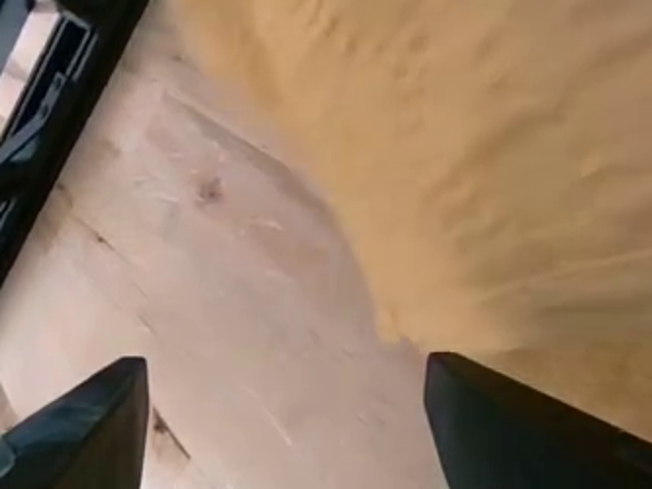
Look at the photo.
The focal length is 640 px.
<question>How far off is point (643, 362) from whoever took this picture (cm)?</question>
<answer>About 15.8 cm from the camera.</answer>
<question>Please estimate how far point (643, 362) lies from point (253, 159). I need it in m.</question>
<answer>Roughly 0.144 m.</answer>
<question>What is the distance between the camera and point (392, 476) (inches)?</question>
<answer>That's 7.1 in.</answer>
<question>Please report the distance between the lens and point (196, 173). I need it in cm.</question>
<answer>It's about 25.6 cm away.</answer>
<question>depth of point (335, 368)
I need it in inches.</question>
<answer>7.8 in or so.</answer>
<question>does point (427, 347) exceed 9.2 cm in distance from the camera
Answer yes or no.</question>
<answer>Yes.</answer>
